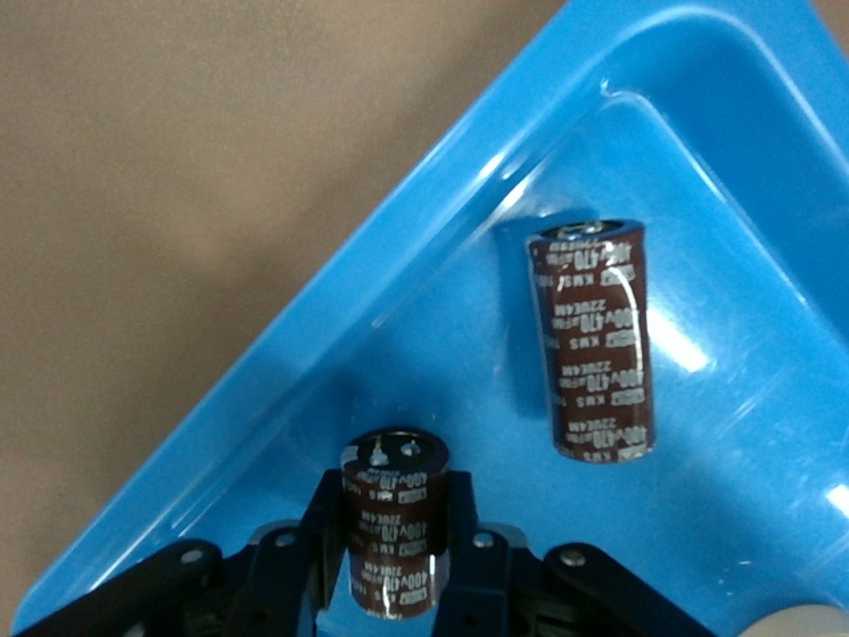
(1) Is the width of the capacitor seen at (588, 264) small enough for fingers that open to 0.063 meters?
Solution: Yes.
(2) As seen in the frame, should the capacitor seen at (588, 264) be carried up or down to reach the blue tray seen at (687, 118)?
Solution: Up.
(3) right or left: to end up in the horizontal centre of the frame, which way does the capacitor seen at (588, 264) move?
Solution: Left.
